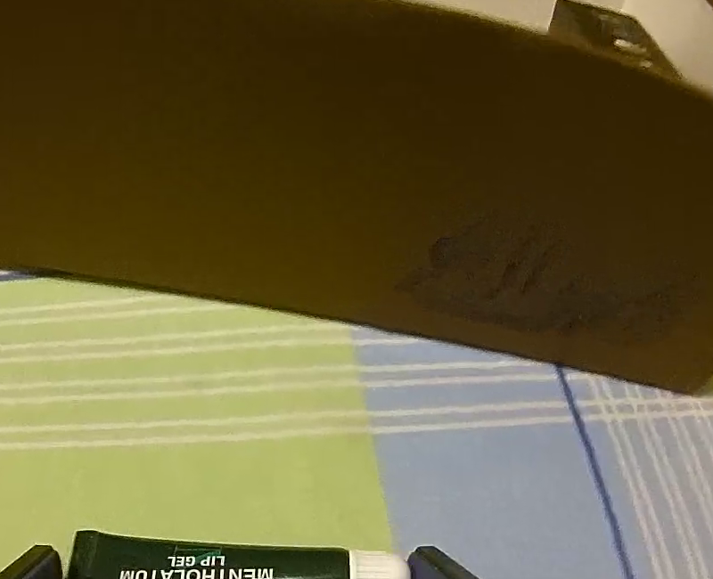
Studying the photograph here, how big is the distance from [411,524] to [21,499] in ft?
0.383

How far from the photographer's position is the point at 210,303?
0.769 ft

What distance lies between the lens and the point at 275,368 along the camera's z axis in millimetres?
219

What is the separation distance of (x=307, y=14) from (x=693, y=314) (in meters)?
0.156

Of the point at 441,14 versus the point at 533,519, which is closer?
the point at 441,14

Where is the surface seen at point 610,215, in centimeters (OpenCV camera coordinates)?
(7.5, -2.4, 18.7)

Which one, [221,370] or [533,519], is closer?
[533,519]

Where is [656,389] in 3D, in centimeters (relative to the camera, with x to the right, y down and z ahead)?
(11.8, 3.4, 24.1)

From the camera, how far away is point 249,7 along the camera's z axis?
0.499 ft

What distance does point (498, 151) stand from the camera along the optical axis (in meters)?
0.177

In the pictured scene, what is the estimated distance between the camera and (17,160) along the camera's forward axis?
0.630ft

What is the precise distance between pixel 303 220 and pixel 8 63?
0.327ft

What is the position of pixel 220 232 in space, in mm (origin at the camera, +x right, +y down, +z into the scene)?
(-43, -19, 210)

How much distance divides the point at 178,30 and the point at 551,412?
0.169m

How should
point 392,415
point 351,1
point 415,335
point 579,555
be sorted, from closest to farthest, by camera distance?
point 351,1 → point 579,555 → point 392,415 → point 415,335

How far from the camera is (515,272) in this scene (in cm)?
20.9

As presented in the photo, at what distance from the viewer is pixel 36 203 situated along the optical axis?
0.206 m

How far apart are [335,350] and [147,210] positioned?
0.257ft

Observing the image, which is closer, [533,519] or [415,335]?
[533,519]

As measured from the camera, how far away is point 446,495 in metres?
0.196

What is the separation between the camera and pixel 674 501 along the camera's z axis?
20.7cm

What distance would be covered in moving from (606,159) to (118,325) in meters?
0.166

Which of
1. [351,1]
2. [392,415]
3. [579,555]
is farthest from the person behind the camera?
[392,415]
